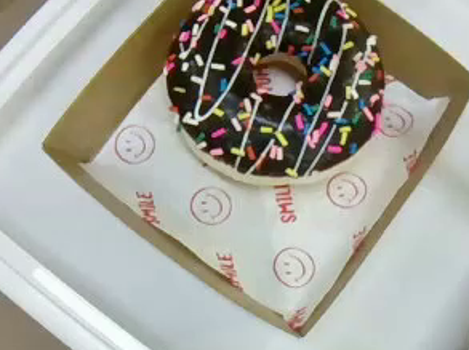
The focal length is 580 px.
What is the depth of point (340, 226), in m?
0.25
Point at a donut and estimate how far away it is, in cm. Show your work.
Position in the image: (261, 138)
Edges: (167, 81), (383, 81)
Size in the image = 383 - 167 = 216 px
Physical size ~ 8.8 cm
Distance = focal length * physical size / size in the image = 580 * 8.8 / 216 = 23.6 cm
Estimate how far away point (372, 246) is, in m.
0.24
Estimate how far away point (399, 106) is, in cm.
26.7
